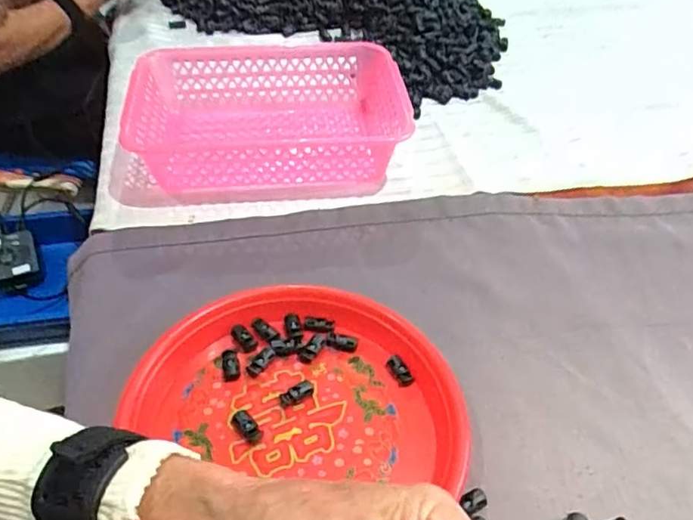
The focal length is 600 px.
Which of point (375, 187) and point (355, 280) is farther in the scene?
point (375, 187)

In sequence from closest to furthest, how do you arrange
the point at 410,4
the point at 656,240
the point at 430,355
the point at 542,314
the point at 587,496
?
1. the point at 587,496
2. the point at 430,355
3. the point at 542,314
4. the point at 656,240
5. the point at 410,4

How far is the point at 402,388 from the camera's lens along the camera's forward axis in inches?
19.49

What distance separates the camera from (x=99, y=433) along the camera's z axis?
25.4 centimetres

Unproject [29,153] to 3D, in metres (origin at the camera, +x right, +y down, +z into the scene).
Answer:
(-0.566, -0.191, 1.045)

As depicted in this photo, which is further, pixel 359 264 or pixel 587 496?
pixel 359 264

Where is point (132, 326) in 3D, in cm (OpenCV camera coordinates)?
(-20.5, 6.4, 56.0)

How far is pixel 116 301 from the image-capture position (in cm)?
56.4

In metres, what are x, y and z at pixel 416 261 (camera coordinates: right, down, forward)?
(0.071, 0.002, 0.607)

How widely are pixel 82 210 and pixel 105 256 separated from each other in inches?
19.92

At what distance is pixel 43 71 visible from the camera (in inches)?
37.06

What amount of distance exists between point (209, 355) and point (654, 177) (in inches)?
22.16

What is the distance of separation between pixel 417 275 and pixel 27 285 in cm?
68.1

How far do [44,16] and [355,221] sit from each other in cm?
64.5

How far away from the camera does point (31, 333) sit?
874mm

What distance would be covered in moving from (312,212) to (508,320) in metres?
0.234

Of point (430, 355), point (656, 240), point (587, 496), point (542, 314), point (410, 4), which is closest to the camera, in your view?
point (587, 496)

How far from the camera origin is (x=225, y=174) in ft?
2.144

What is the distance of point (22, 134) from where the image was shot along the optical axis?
40.22 inches

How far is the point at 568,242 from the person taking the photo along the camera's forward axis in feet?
2.073

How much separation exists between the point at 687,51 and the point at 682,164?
0.937 feet

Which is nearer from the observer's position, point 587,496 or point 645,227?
point 587,496

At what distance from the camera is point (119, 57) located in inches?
34.94
